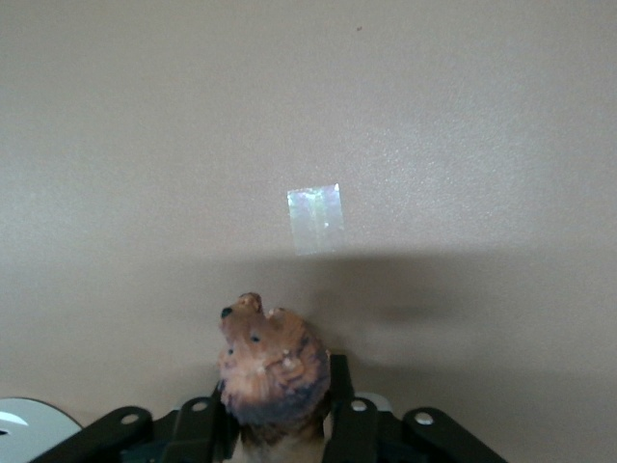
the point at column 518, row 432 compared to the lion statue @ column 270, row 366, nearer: the lion statue @ column 270, row 366
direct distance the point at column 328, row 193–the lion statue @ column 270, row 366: 3.4 inches
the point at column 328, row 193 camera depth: 6.7 inches
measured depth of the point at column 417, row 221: 6.5 inches
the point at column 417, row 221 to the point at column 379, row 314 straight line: 1.8 inches
